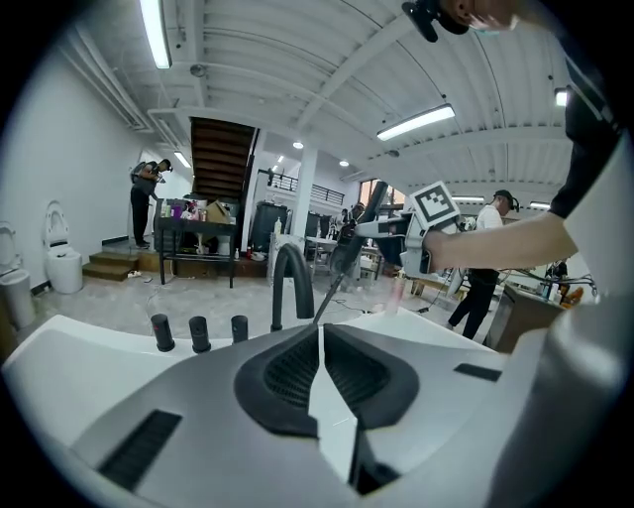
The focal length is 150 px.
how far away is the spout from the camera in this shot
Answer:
0.6 feet from the camera.
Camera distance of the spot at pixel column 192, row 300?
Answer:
It's roughly 4.3 feet from the lens.
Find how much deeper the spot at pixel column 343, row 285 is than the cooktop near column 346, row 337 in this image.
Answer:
I can't find the cooktop in this picture.
